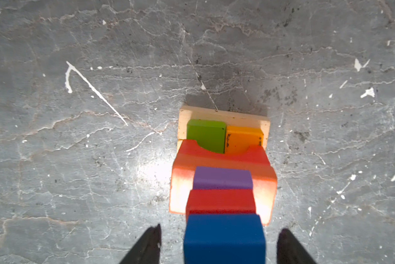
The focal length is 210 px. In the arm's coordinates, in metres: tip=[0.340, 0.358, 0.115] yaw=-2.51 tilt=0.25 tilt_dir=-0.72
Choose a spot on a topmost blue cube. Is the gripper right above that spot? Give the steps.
Topmost blue cube: at (224, 254)
Spot straight below the gripper: (215, 238)
Error right in the picture ≈ 0.005 m
Error up in the picture ≈ 0.008 m (as if seen from straight overhead; perspective puts the point's pixel below the landing spot)
Picture right, in the arm's axes = (cos(yaw), sin(yaw)) = (cos(-2.51), sin(-2.51)) = (-0.807, -0.590)
Picture up, in the arm's axes = (-sin(yaw), cos(yaw)) = (0.590, -0.807)
Move = error right × picture right + error up × picture up = 0.005 × (-0.807, -0.590) + 0.008 × (0.590, -0.807) = (0.001, -0.009) m
New position = tip + move = (0.340, 0.358) + (0.001, -0.009) = (0.341, 0.349) m
Length of the move = √(0.001² + (-0.009)²) = 0.009 m
Lined up (within 0.02 m)? 0.009 < 0.02, so yes
